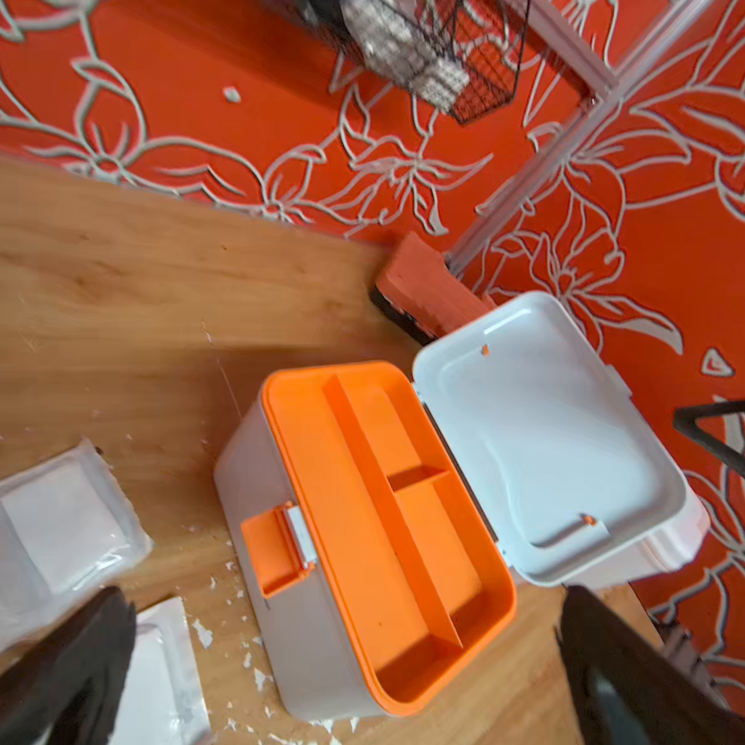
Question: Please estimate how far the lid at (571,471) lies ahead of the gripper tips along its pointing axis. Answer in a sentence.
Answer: In the pointing direction, the distance still to close between the jaws and the lid at (571,471) is 23.9 cm.

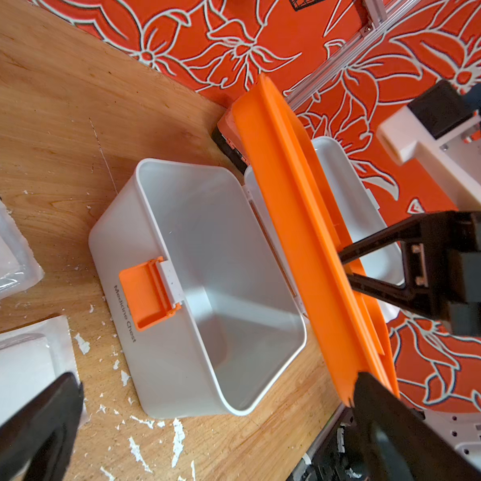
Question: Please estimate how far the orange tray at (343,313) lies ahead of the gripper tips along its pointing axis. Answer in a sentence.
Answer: In the pointing direction, the distance still to close between the jaws and the orange tray at (343,313) is 7.0 cm.

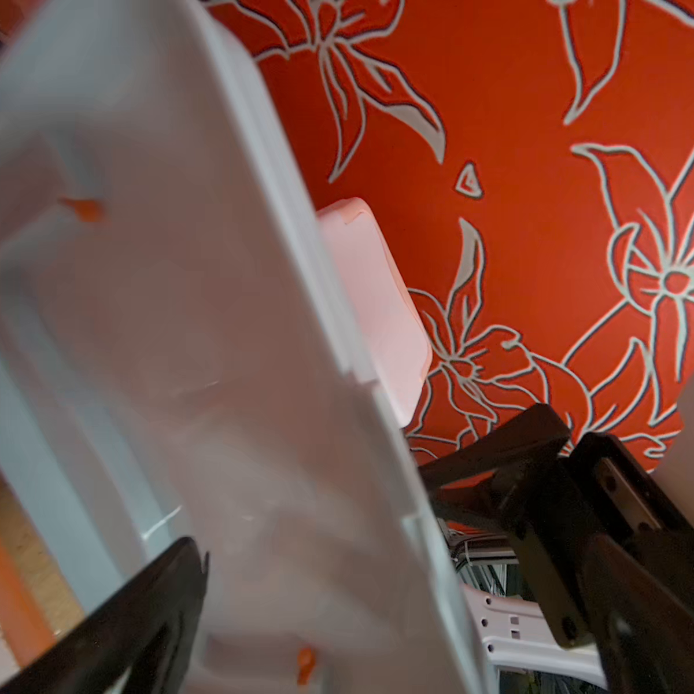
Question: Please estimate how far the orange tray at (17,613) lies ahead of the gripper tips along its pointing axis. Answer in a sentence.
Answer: In the pointing direction, the distance still to close between the jaws and the orange tray at (17,613) is 2.3 cm.

